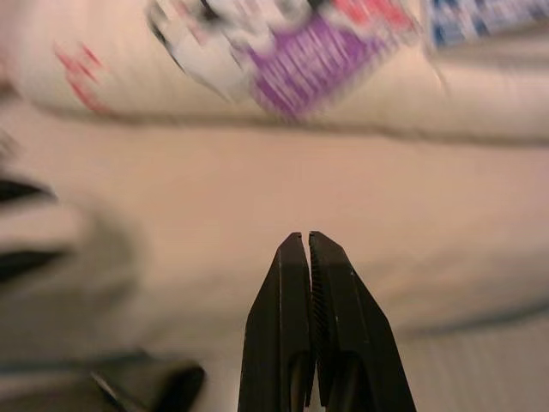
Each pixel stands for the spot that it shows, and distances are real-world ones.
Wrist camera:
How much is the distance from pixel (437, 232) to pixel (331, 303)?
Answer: Looks like 27.9 cm.
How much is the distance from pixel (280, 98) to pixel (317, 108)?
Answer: Looks like 4.1 cm.
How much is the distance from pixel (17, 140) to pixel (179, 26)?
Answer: Looks like 25.5 cm.
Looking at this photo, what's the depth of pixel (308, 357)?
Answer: About 6.8 cm from the camera.
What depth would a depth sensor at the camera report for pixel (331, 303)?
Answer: I'd say 7.6 cm.
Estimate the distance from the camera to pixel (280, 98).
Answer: Maybe 37.1 cm.
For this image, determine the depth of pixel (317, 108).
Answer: Estimated at 37.6 cm.
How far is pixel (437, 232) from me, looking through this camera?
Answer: I'd estimate 31.9 cm.
